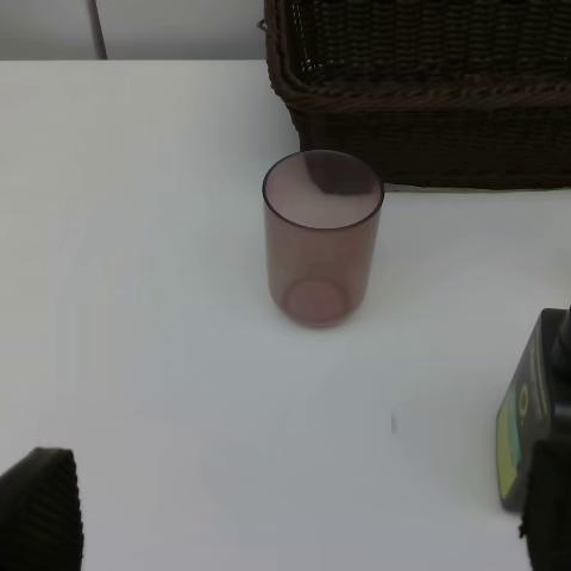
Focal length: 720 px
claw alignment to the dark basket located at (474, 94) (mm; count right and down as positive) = [120, -9]
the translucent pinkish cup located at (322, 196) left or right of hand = right
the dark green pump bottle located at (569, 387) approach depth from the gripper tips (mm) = 170
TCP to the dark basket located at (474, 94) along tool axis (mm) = 370
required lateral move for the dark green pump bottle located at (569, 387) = right
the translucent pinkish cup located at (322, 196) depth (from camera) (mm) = 439
